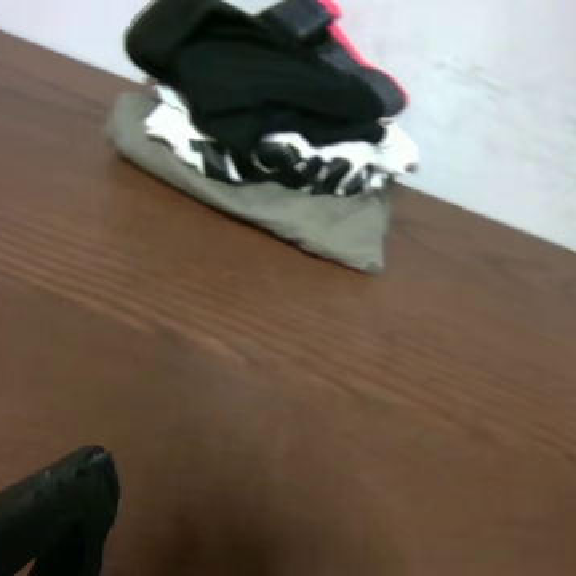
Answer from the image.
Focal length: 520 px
Q: In this wrist-cam shot, is the black garment at 258,87 on the left or the right side of the fingers? Tell me briefly.
A: Left.
Q: Left of the end effector or right of it, where's the olive-grey cloth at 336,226? Tell me briefly.
A: I'm going with left.
Q: how far forward along the tool axis is the black garment at 258,87 relative to the finger tips
(in centimeters) Tell me briefly.
A: Looks like 37.3 cm.
Q: Does the hand have to go higher or lower in its camera image to point at the black garment at 258,87? Tell me briefly.
A: Head up to aim at the black garment at 258,87.
Q: distance camera the olive-grey cloth
(in centimeters) Tell me briefly.
A: That's 44.8 cm.
